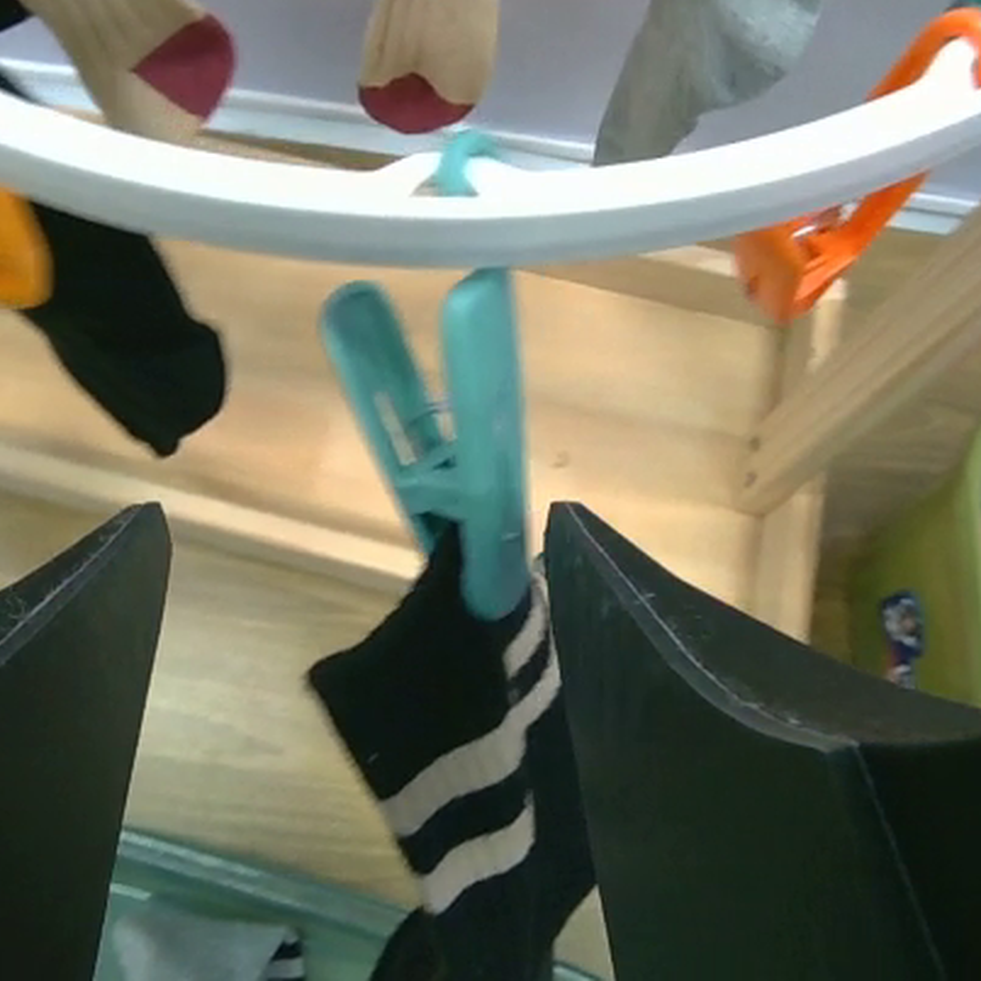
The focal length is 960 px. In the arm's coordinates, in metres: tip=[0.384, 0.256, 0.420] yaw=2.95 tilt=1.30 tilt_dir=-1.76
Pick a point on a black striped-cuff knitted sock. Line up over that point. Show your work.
Black striped-cuff knitted sock: pixel (436, 702)
Going straight down, the gripper lands at: (391, 747)
Offset right in the image ≈ 0.014 m
Offset up in the image ≈ -0.023 m (measured parallel to the ground, though from here the point appears above the landing spot)
Image right, in the arm's axes = (cos(yaw), sin(yaw)) = (cos(2.95), sin(2.95)) = (-0.982, 0.190)
Image up, in the arm's axes = (-sin(yaw), cos(yaw)) = (-0.190, -0.982)
Move = offset right * image right + offset up * image up = 0.014 * (-0.982, 0.190) + (-0.023) * (-0.190, -0.982) = (-0.009, 0.025) m
Goal = tip + move = (0.384, 0.256) + (-0.009, 0.025) = (0.375, 0.281) m
Length of the move = sqrt((-0.009)^2 + 0.025^2) = 0.027 m
Lined up before moving (within 0.02 m)? 0.027 >= 0.02, so no
